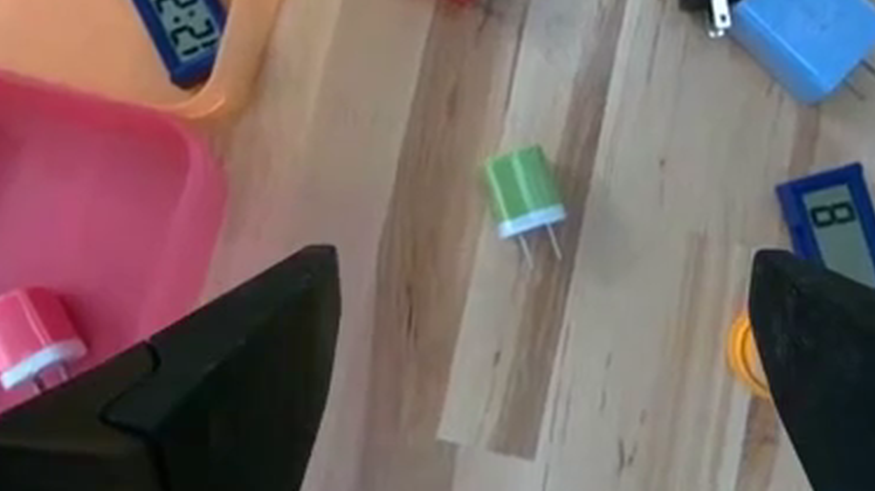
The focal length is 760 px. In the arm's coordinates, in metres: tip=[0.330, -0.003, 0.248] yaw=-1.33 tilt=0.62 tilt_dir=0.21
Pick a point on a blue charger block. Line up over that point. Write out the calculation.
Blue charger block: pixel (810, 29)
Spot straight below the gripper: (488, 348)
Gap right in the picture ≈ 0.140 m
Gap up in the picture ≈ 0.133 m
Picture right, in the arm's axes = (cos(yaw), sin(yaw)) = (cos(-1.33), sin(-1.33)) = (0.238, -0.971)
Picture up, in the arm's axes = (-sin(yaw), cos(yaw)) = (0.971, 0.238)
Move = gap right × picture right + gap up × picture up = 0.140 × (0.238, -0.971) + 0.133 × (0.971, 0.238) = (0.162, -0.104) m
Target = tip + move = (0.330, -0.003) + (0.162, -0.104) = (0.492, -0.107) m
Length of the move = √(0.162² + (-0.104)²) = 0.193 m
Lined up to begin with (within 0.02 m)? 0.193 ≥ 0.02, so no
